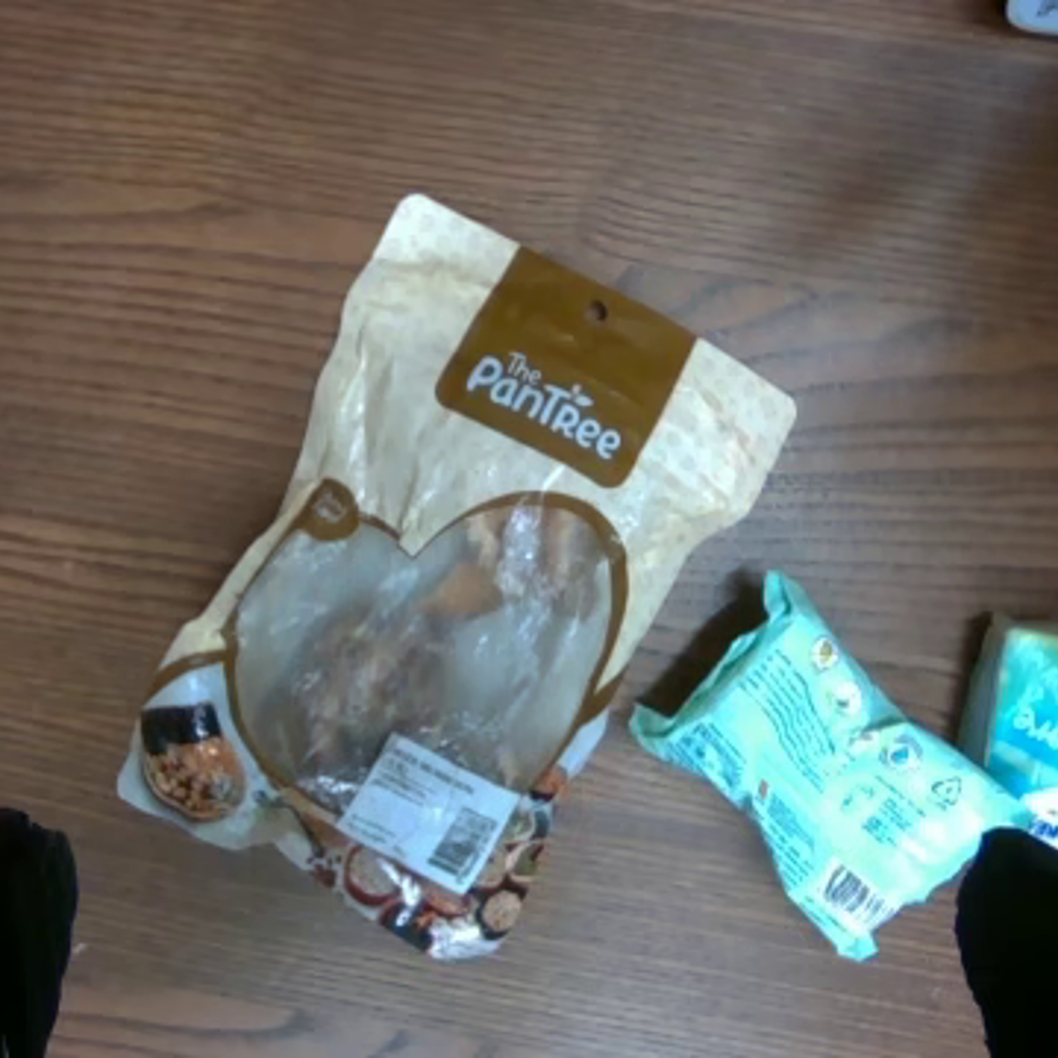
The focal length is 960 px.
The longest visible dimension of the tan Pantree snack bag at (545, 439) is 21.7 centimetres.
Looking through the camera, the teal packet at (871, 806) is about 31.0 centimetres away.
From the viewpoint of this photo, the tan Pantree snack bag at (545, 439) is 30.5 centimetres away.
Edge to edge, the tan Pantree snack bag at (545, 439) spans 12.9 centimetres.
